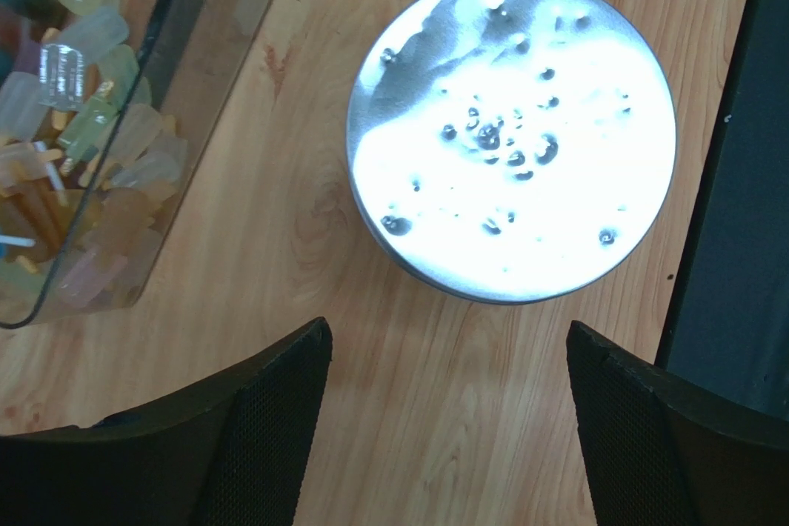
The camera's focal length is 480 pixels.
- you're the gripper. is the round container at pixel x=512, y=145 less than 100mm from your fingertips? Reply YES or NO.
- YES
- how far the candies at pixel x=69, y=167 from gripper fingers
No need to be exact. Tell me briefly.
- 167mm.
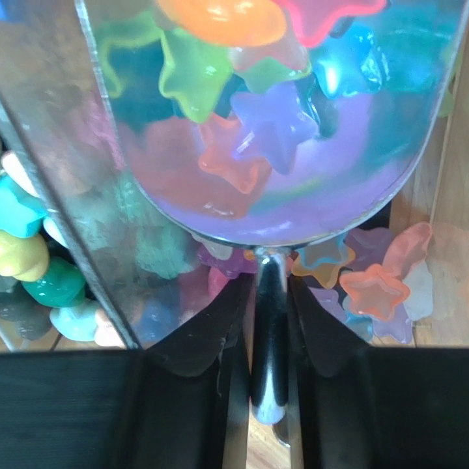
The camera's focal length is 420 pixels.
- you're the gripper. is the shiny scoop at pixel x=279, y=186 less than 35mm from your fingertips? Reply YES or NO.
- NO
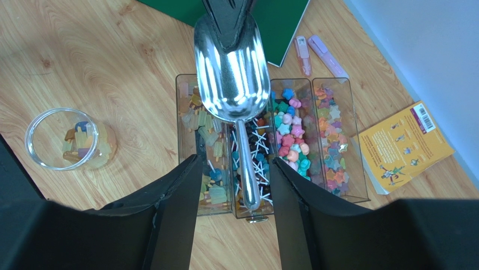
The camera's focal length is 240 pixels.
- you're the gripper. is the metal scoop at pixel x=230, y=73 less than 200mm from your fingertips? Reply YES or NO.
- YES
